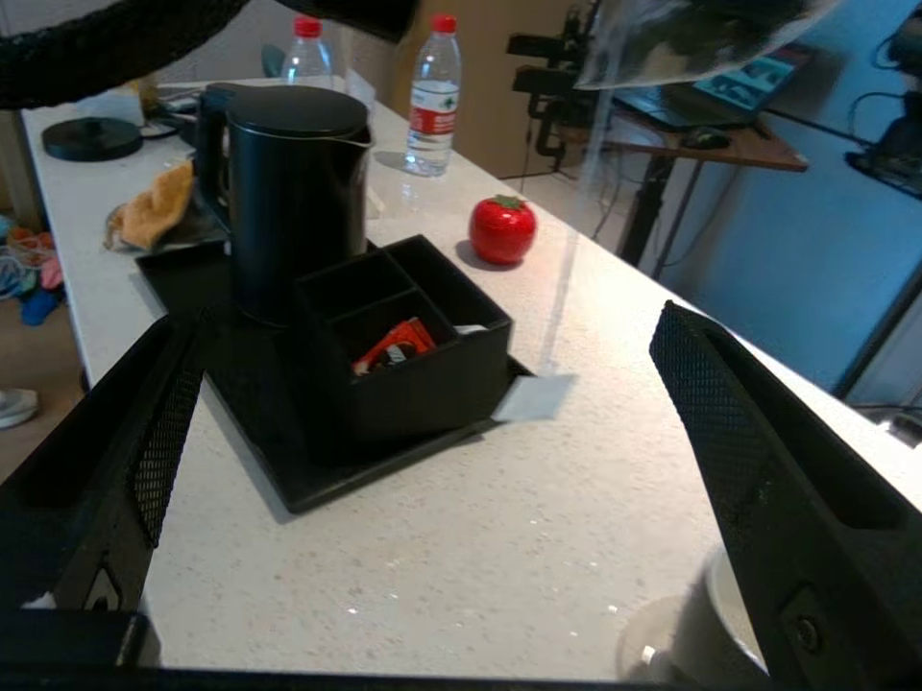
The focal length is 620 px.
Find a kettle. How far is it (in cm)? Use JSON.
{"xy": [283, 185], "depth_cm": 51.4}
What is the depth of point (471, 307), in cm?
47.4
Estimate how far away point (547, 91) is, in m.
1.335
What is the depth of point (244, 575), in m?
0.383
